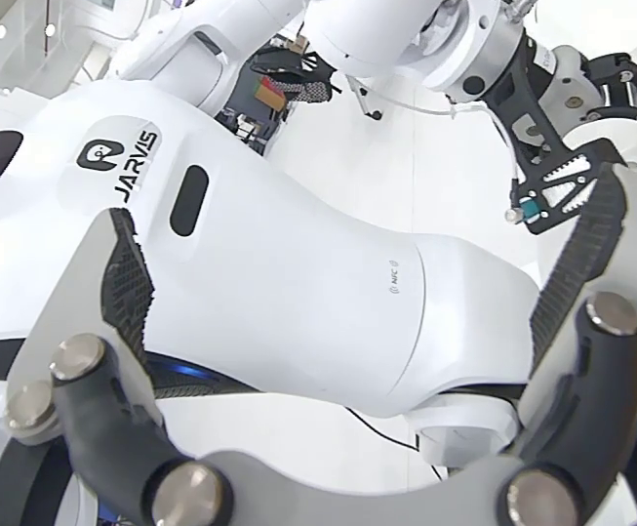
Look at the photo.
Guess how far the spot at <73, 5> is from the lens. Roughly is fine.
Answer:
17 ft.
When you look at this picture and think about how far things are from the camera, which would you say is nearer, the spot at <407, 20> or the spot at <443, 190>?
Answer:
The spot at <407, 20>.
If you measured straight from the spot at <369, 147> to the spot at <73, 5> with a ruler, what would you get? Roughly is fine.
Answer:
15 ft.
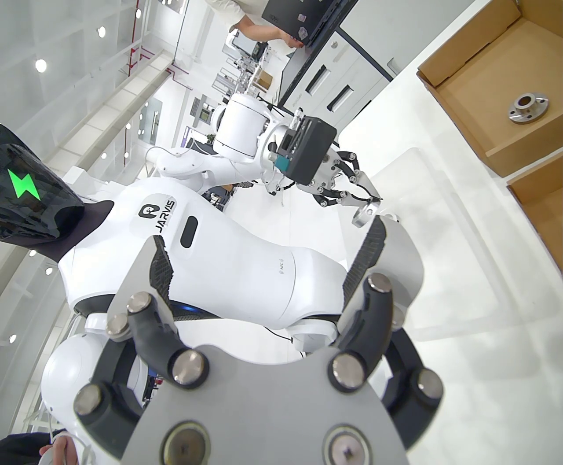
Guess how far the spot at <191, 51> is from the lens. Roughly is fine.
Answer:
16 ft.
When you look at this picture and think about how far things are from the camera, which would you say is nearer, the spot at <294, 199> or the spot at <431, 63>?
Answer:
The spot at <431, 63>.
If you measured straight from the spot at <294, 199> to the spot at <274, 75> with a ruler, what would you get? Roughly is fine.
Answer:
10 ft.
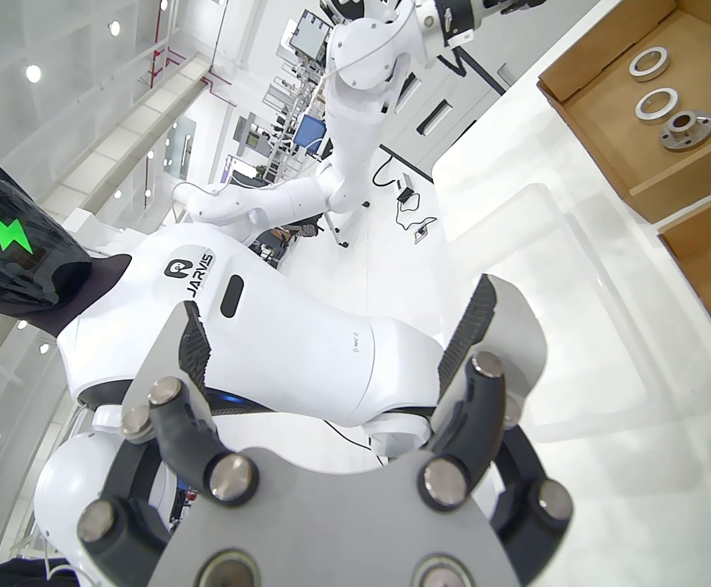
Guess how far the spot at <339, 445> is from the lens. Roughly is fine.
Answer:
6 ft.
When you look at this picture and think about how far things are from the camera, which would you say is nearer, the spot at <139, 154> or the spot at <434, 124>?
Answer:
The spot at <434, 124>.
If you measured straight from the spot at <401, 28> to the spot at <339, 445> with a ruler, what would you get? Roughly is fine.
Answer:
7 ft.
